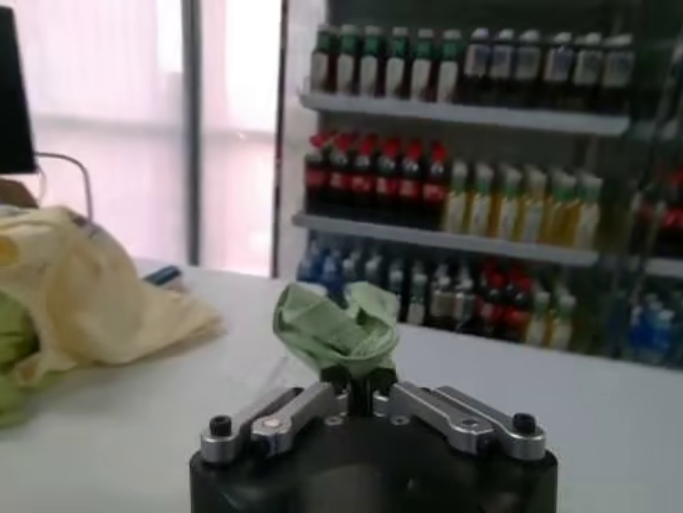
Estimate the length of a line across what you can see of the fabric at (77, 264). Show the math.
Real span: about 16.6 cm
Edge pixels: (59, 208), (110, 363)
Span in the image = sqrt((110 - 59)^2 + (363 - 208)^2) = 163 px
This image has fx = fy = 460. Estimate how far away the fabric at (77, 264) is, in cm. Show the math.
Depth = focal length * real span / span in the image = 460 * 16.6 / 163 = 46.8 cm
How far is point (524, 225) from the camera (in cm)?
131.3
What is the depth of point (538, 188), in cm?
129.0
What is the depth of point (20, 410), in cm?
39.9
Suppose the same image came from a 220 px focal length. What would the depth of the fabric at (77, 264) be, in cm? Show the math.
Depth = focal length * real span / span in the image = 220 * 16.6 / 163 = 22.4 cm
